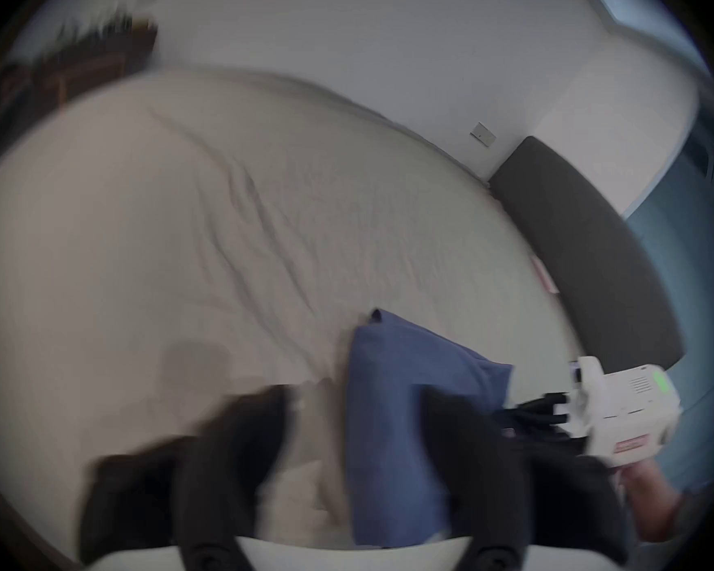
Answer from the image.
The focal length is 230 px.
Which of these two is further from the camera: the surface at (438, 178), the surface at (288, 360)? The surface at (438, 178) is more distant.
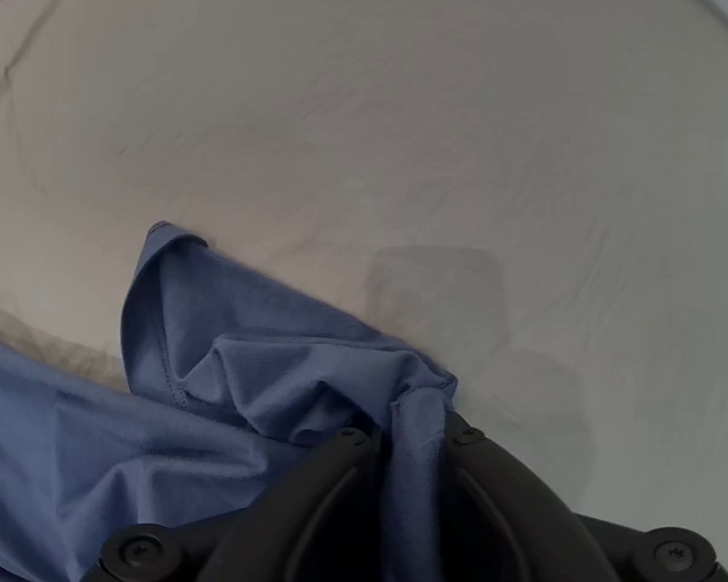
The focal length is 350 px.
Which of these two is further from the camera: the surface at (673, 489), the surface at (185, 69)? The surface at (185, 69) is more distant.
